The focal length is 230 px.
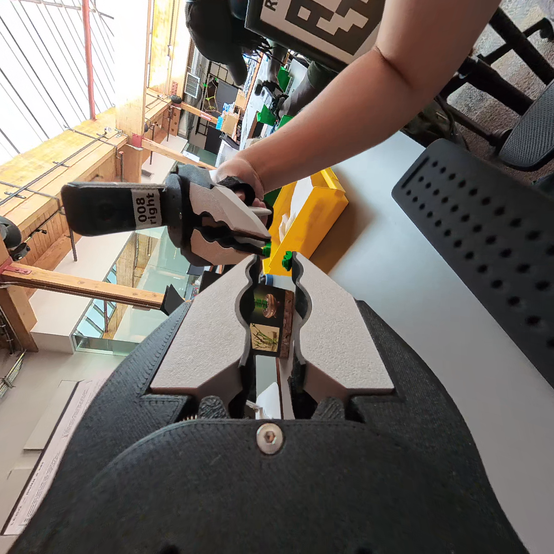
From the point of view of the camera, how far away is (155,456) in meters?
0.05

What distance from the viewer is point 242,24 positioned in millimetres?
644

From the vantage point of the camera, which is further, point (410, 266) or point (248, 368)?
point (410, 266)

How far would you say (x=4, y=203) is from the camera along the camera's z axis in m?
3.18

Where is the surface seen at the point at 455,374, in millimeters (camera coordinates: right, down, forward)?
(203, 110, 264)

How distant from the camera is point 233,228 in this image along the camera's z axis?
6.41 inches

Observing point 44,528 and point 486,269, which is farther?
point 486,269

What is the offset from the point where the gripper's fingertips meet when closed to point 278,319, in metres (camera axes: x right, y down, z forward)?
(0.005, 0.132, 0.491)

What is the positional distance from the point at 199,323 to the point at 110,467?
0.04 meters

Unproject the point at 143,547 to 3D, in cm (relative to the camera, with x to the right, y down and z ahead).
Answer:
(-2.1, 4.4, 3.7)

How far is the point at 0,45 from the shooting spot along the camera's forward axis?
3.84 meters

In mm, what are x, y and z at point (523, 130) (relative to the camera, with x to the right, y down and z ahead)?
(366, -218, 345)

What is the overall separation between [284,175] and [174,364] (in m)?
0.28

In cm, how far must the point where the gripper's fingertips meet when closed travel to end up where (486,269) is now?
23.8

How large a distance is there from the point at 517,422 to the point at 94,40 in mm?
8169

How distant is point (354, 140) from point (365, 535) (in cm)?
33.2

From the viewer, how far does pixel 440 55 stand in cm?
23.1

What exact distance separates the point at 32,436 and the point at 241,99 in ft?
18.19

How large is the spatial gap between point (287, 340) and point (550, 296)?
510mm

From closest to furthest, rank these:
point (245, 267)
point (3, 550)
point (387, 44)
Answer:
point (245, 267)
point (387, 44)
point (3, 550)

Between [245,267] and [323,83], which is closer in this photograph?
[245,267]

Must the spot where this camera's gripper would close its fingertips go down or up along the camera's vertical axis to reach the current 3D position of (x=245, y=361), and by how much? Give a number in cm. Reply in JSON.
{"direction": "down", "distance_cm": 4.0}

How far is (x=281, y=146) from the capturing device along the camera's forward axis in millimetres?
286

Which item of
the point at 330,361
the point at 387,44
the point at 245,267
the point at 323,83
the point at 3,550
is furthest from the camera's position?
the point at 3,550

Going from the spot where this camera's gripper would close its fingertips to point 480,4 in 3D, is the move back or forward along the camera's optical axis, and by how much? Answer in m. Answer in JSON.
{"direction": "forward", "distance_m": 0.047}

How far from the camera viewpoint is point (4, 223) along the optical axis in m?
2.59

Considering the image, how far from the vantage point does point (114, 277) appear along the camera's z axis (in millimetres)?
4747
